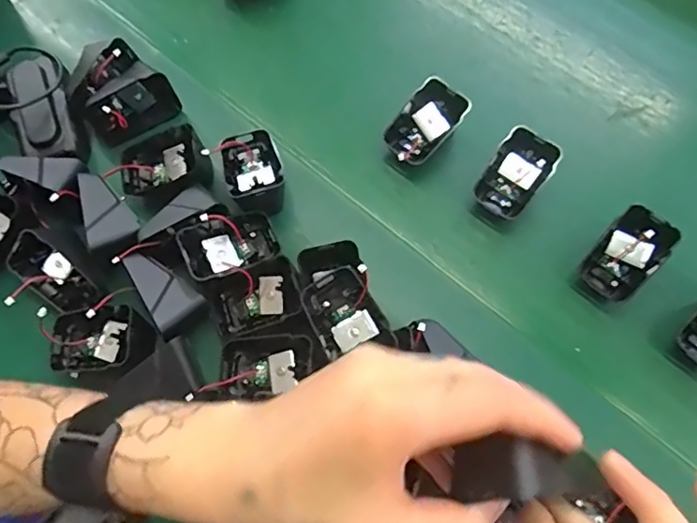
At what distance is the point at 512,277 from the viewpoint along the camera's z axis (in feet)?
1.419

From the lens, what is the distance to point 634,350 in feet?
1.338

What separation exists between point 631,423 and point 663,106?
11.15 inches

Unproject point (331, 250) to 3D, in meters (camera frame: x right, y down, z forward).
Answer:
(-0.012, -0.008, 0.384)

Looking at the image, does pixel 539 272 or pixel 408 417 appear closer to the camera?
pixel 408 417

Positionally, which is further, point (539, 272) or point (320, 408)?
point (539, 272)

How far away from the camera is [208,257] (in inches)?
15.92

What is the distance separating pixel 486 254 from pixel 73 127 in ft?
1.167

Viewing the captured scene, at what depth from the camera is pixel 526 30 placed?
517mm

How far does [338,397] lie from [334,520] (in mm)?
44

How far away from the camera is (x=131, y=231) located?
407 mm

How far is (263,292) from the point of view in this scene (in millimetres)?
403

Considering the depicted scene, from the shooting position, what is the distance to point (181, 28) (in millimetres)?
546

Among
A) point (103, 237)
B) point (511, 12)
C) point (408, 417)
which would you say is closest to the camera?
point (408, 417)

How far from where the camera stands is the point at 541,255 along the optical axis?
1.444ft

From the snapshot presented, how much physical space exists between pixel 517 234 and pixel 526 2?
253 millimetres

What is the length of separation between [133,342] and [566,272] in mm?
328

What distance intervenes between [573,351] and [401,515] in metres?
0.258

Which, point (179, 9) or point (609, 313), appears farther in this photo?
point (179, 9)

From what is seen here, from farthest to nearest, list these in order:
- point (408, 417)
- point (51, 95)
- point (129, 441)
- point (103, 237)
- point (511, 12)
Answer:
point (511, 12) → point (51, 95) → point (103, 237) → point (129, 441) → point (408, 417)

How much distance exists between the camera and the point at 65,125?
0.448 meters

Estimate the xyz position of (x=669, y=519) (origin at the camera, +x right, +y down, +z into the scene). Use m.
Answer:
(0.117, 0.094, 0.199)

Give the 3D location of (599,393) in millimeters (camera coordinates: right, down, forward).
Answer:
(180, 95, 394)
